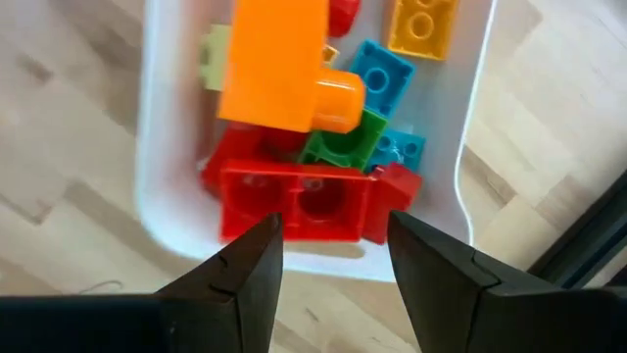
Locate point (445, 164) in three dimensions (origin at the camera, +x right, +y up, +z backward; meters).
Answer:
(0.067, 0.005, -0.160)

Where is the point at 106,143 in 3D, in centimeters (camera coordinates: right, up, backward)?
(-12.9, 2.0, -20.0)

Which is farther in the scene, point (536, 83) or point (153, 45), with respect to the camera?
point (536, 83)

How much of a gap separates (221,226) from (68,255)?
147 millimetres

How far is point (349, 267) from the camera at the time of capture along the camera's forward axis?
13.3 centimetres

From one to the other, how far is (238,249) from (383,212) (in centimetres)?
9.2

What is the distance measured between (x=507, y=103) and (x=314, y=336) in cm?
20.9

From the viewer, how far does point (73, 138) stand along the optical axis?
19.8 cm

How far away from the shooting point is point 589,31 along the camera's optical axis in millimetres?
200

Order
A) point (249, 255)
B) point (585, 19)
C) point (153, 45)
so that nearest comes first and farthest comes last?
point (249, 255)
point (153, 45)
point (585, 19)

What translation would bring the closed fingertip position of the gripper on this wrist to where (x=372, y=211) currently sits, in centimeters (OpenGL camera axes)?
(1.9, 0.1, -4.4)

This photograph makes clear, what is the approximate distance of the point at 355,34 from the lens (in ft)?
0.615

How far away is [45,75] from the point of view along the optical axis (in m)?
0.191

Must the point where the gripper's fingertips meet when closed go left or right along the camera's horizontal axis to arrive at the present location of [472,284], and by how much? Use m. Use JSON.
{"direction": "right", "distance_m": 0.022}

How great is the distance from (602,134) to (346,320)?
21.7 centimetres

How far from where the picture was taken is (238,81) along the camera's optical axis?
0.130 m

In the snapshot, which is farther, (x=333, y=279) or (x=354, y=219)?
(x=333, y=279)

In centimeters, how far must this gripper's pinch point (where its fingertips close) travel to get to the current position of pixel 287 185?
3.9

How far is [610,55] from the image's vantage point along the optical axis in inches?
8.01

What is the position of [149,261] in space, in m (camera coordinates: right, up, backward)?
(-0.110, -0.058, -0.216)

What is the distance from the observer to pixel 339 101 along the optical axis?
0.434ft

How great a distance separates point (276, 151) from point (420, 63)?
0.101 metres

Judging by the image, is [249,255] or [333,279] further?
[333,279]

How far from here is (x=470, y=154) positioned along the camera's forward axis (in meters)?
0.212

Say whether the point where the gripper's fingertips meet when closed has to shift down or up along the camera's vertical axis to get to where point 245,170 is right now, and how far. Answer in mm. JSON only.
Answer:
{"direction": "up", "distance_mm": 21}

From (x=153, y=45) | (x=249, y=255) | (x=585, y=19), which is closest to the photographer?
(x=249, y=255)

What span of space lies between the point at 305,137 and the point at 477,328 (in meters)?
0.122
